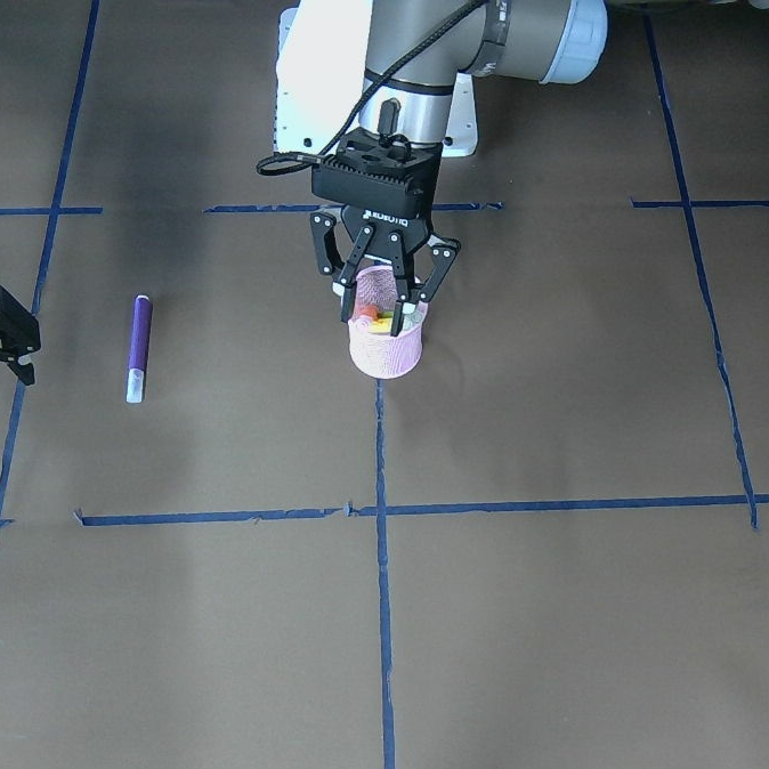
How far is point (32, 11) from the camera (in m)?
1.11
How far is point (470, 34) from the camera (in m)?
0.61
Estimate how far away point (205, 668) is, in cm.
76.4
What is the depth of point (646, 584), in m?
0.81
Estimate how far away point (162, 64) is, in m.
1.08
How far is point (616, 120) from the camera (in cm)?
107.5
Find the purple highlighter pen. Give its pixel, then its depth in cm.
(139, 358), 88.2 cm
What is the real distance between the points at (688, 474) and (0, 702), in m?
0.73
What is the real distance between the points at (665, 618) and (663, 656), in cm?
3.9
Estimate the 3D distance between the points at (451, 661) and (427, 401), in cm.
28.4
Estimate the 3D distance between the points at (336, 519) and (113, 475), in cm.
24.2
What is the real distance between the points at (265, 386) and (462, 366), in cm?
22.6
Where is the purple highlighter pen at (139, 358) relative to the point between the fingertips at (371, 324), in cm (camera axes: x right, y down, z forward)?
-26.9, 2.5, 11.5
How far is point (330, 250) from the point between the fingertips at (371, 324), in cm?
8.2
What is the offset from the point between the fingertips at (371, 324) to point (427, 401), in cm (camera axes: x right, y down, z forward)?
5.3, 7.2, 12.3
